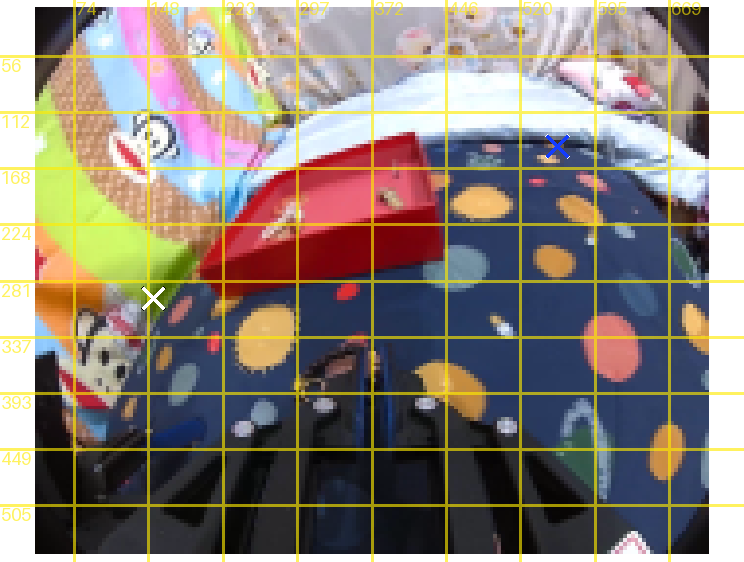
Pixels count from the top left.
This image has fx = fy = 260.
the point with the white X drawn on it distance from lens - 11.8in.
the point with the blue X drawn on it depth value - 11.9in.
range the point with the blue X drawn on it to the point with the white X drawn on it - 27.4in.
